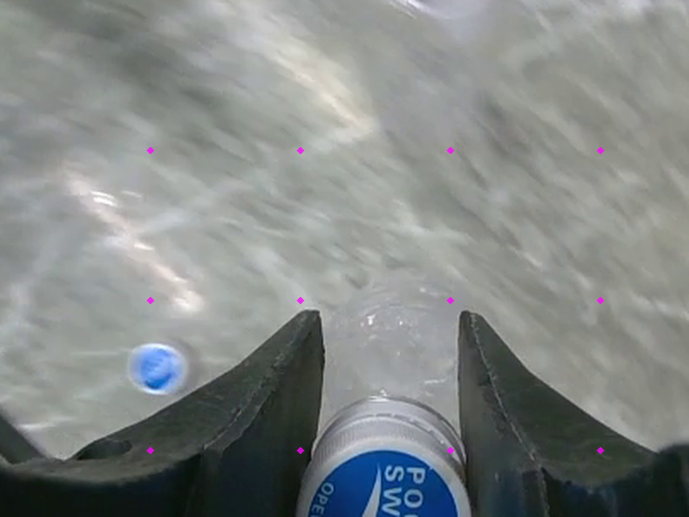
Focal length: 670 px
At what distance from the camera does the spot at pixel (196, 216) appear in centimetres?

40.2

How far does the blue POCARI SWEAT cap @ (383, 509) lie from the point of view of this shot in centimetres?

10.6

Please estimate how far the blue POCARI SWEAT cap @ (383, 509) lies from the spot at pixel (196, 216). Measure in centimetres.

31.7

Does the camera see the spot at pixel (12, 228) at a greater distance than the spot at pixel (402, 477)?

Yes

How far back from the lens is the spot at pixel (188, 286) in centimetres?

40.3

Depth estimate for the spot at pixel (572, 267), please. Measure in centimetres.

37.9

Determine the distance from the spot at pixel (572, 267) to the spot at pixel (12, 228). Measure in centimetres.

33.0

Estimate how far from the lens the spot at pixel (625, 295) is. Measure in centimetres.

37.6

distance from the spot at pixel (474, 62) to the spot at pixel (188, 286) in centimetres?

21.3

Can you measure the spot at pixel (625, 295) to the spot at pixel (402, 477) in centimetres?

31.1

